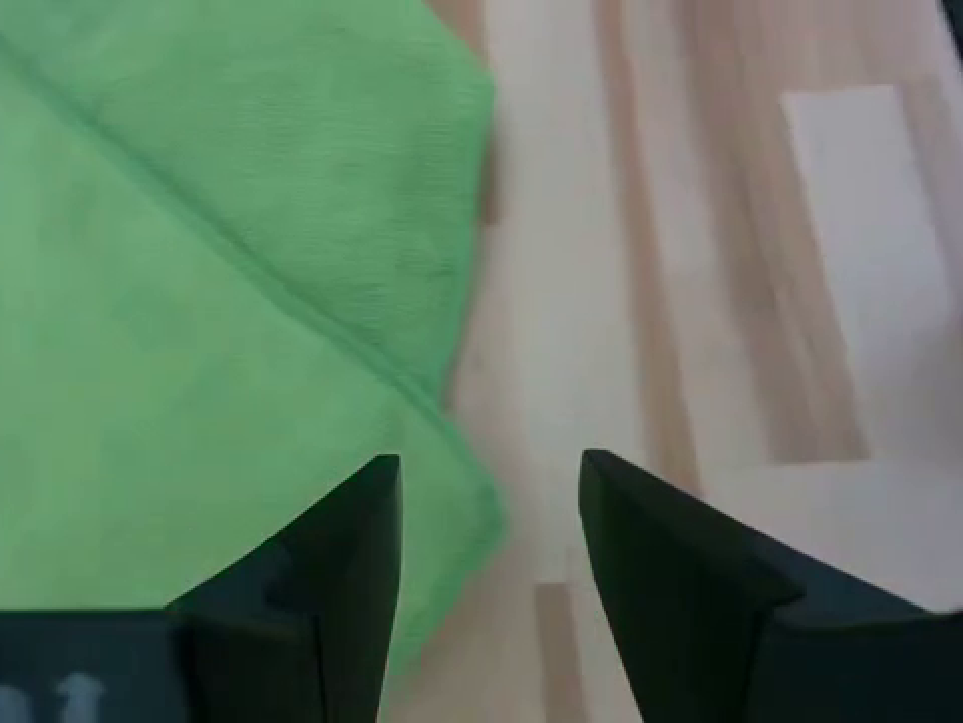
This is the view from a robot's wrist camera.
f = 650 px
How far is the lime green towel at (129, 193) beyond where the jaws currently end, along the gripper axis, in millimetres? 118 mm.
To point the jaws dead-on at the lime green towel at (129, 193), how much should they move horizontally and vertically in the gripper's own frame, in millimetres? 106 mm left, 37 mm up.
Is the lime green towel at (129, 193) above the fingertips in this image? Yes.
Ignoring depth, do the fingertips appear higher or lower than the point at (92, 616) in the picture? Higher.
